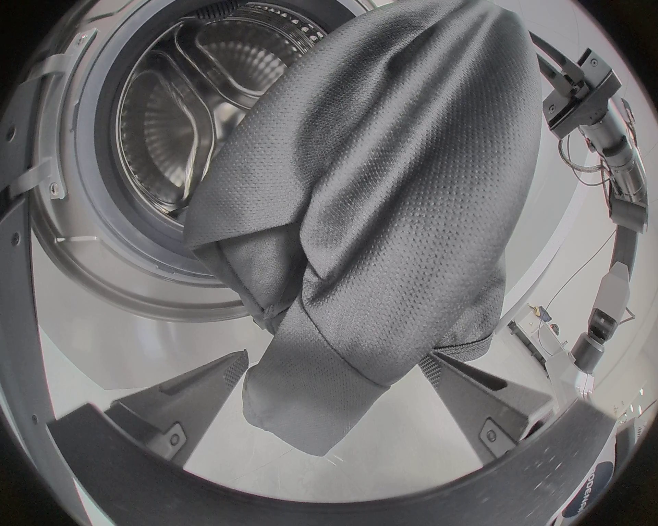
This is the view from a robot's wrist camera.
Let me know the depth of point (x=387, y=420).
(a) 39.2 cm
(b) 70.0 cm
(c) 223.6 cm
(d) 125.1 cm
a
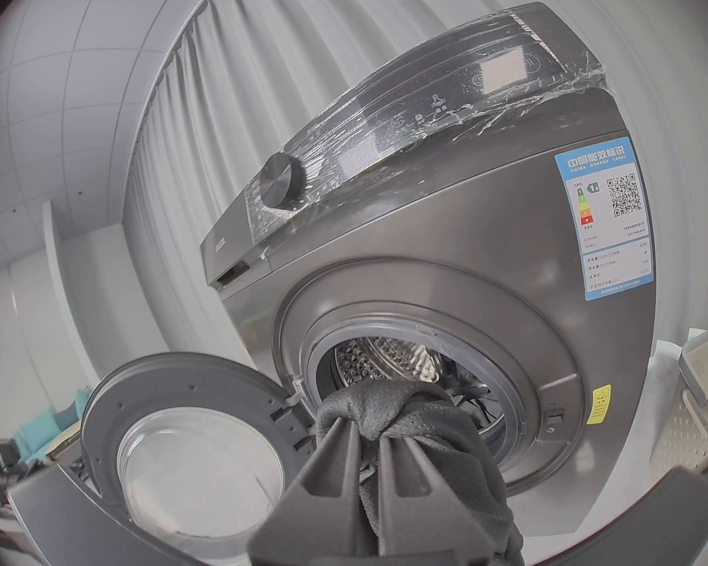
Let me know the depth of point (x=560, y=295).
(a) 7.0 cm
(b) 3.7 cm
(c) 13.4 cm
c
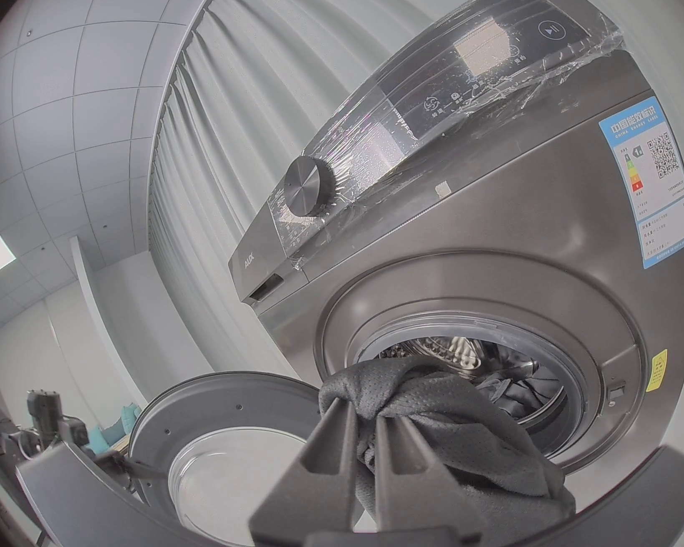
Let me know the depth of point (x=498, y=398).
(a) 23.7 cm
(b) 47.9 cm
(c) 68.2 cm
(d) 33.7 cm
d
